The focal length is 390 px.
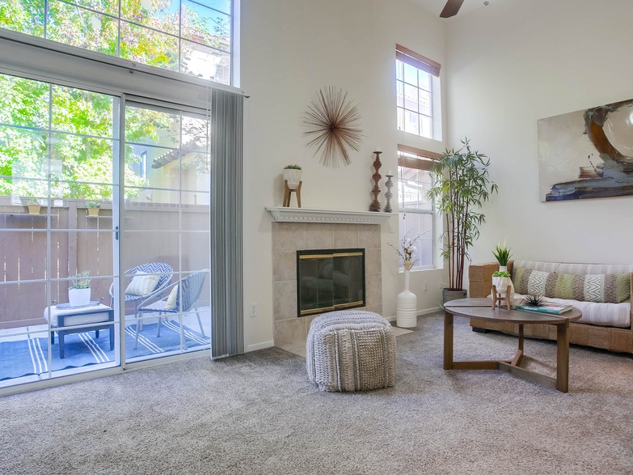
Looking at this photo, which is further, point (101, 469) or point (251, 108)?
point (251, 108)

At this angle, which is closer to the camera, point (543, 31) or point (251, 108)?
point (251, 108)

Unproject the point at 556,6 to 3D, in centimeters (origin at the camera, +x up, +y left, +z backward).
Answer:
(262, -273, -429)

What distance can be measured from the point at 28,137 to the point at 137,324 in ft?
5.13

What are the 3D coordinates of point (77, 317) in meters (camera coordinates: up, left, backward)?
(-0.59, 1.75, -2.99)

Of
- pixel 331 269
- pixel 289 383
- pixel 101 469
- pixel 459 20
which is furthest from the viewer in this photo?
pixel 459 20

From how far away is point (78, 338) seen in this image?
10.7 ft

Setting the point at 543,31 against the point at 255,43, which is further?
the point at 543,31

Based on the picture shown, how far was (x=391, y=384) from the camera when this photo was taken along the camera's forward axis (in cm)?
263

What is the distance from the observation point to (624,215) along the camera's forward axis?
3819 mm

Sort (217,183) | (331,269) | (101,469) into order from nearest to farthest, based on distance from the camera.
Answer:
(101,469) → (217,183) → (331,269)

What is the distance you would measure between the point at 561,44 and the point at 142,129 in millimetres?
4475

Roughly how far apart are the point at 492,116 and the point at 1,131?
4949mm

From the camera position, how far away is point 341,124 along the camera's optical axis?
4.23 m

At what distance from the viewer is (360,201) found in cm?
444

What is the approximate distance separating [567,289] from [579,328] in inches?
21.3

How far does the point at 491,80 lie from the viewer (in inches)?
194

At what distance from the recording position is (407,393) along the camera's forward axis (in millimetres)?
2499

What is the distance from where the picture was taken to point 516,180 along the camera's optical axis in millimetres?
4680

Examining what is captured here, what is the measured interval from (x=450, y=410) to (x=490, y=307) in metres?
1.00

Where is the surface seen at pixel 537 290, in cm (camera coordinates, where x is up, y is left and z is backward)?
(-56, -236, -410)

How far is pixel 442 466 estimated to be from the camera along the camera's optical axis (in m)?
1.70

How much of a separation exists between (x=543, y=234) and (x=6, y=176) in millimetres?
5015
